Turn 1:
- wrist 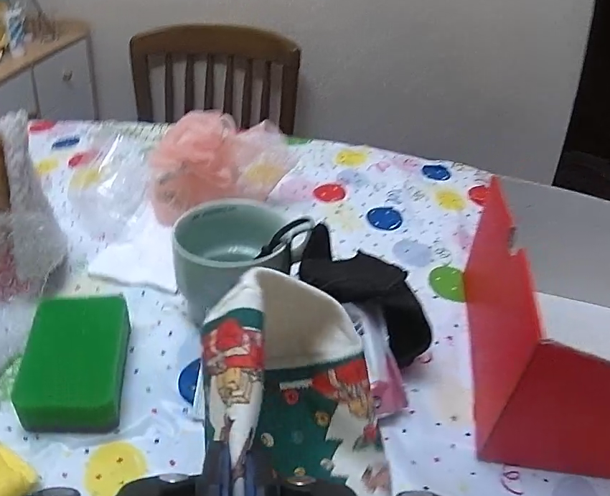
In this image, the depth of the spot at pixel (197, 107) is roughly 52.1 inches.
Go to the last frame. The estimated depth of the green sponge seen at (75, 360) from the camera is 12.3 inches.
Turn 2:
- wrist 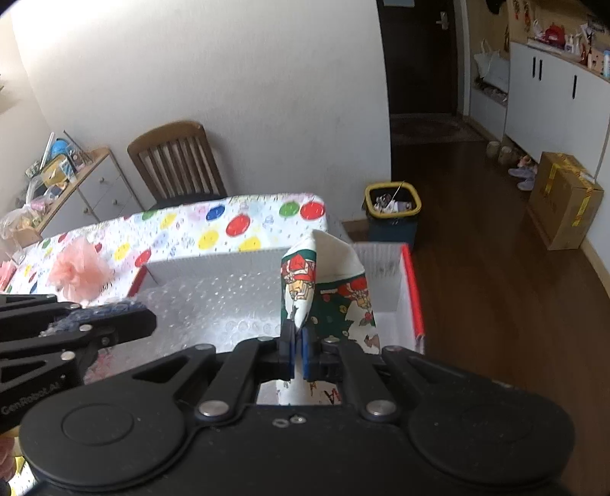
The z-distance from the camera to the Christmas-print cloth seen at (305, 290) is 5.6 inches.
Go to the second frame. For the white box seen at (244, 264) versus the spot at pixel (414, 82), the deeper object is the spot at pixel (414, 82).
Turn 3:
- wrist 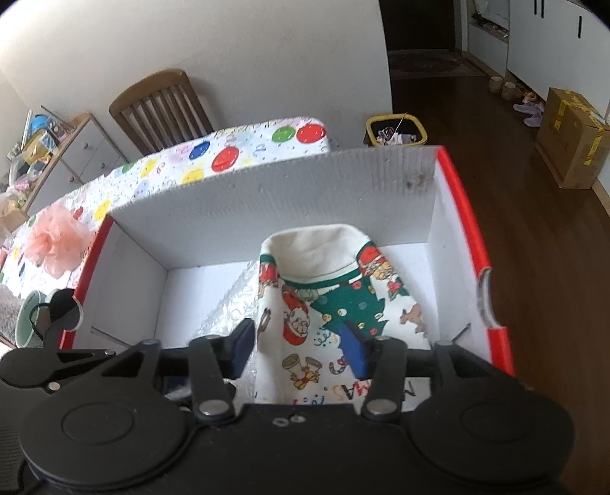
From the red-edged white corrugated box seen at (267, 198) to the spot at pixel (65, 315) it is 10.9 inches.
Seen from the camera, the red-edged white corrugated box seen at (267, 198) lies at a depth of 7.7 inches.
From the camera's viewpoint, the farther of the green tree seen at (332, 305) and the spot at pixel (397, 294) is the green tree seen at (332, 305).
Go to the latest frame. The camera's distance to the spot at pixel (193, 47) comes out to 29.6 inches.
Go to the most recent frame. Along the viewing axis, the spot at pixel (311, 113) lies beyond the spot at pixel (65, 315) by 31.6 inches.
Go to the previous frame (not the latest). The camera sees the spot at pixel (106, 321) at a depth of 4.9 inches.
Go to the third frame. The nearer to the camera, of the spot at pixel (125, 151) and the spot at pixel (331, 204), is the spot at pixel (331, 204).
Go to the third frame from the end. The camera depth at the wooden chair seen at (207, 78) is 50.0 inches.
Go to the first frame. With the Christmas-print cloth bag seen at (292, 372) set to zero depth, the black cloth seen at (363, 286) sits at 6.9 inches.
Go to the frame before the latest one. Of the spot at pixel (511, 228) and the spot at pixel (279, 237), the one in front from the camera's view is the spot at pixel (279, 237).
